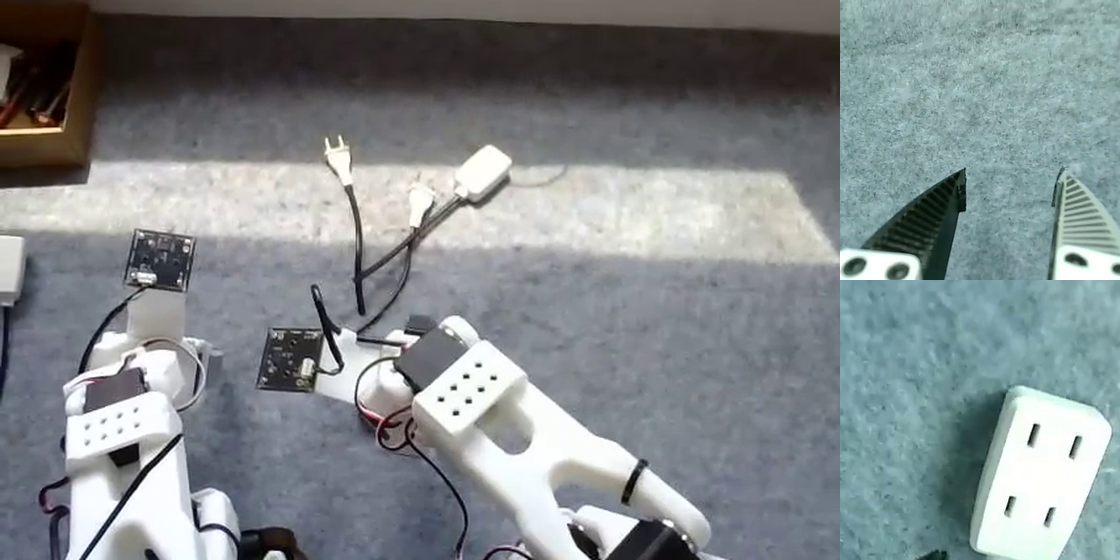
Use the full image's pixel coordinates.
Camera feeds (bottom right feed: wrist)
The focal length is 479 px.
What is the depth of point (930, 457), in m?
0.151
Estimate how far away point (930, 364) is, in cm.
14.1
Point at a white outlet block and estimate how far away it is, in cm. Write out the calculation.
Pixel: (1041, 477)
Endpoints: (984, 469), (1085, 501)
Size in pixels = √((1085 − 984)² + (501 − 469)²) = 106 px
Actual size ≈ 3.1 cm
Distance = focal length × actual size ÷ size in pixels = 479 × 3.1 ÷ 106 = 14.0 cm
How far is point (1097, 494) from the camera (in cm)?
16.0
